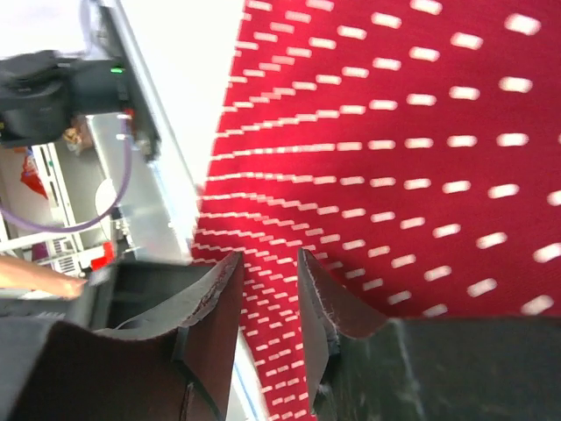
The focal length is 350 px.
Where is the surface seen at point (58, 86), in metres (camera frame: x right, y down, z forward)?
(-0.246, -0.136, 0.362)

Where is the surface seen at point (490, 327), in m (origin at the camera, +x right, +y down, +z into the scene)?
(0.020, 0.011, 0.034)

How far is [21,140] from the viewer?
372 mm

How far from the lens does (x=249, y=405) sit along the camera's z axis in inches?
14.67

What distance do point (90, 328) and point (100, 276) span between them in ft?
0.099

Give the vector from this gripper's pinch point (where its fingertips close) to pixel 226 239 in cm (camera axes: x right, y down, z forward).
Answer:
(-3.2, -0.4, 5.9)

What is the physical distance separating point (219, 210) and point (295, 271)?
61 millimetres

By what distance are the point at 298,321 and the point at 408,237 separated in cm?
9.2

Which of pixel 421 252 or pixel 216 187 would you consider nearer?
pixel 421 252

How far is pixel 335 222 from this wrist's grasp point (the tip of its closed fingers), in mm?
31

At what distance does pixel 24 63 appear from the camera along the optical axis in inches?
13.45

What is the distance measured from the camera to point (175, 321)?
7.6 centimetres

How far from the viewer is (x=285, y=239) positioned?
0.181m

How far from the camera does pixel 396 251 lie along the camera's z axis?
0.133 meters

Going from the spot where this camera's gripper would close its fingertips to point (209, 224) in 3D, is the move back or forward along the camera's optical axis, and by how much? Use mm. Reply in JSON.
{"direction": "forward", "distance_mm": 67}

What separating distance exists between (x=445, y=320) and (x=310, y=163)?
131mm

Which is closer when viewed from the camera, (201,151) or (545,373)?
(545,373)

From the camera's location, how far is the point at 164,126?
0.358m

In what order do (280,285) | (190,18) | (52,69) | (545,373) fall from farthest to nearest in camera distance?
1. (52,69)
2. (190,18)
3. (280,285)
4. (545,373)

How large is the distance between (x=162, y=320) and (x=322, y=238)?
0.325 feet

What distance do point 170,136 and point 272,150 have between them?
21.2cm

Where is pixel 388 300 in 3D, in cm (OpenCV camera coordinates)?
(4.1, 3.5, 14.1)

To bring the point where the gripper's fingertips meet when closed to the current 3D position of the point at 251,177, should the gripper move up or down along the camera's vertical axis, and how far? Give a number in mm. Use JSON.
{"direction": "up", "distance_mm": 39}

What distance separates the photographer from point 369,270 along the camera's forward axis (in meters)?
0.145

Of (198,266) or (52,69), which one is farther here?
(52,69)

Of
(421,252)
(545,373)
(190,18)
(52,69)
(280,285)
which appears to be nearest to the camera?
(545,373)

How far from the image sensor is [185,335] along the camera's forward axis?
0.210 ft
